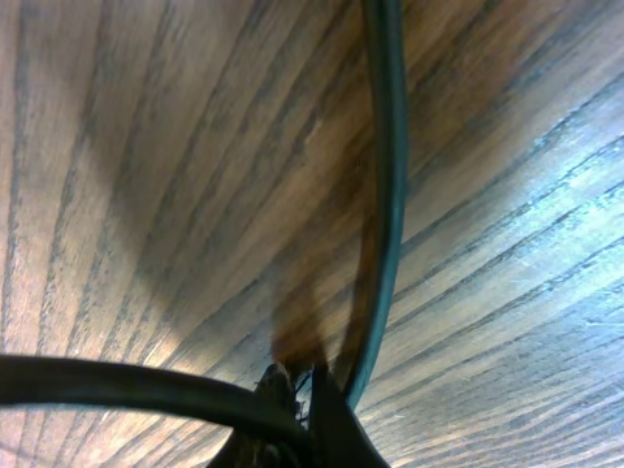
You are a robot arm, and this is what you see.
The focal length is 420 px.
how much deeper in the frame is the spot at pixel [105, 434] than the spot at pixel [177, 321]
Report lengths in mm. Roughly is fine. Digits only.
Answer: 45
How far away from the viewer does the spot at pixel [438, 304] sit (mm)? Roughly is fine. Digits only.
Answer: 76
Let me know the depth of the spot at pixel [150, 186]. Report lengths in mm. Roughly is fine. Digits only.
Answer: 71
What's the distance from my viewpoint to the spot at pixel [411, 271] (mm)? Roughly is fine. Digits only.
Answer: 73
